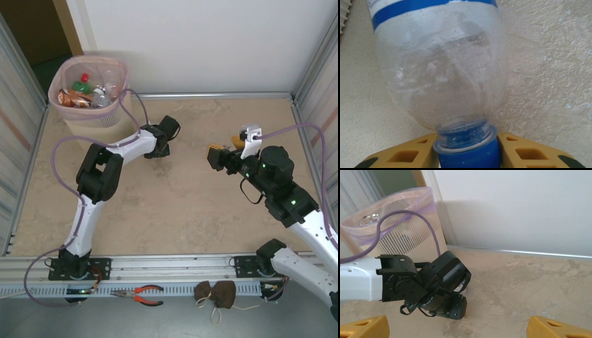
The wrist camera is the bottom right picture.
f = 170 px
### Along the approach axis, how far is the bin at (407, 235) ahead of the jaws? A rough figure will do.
Close to 35 cm.

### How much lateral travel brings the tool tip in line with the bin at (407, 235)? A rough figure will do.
I'd say 13 cm left.

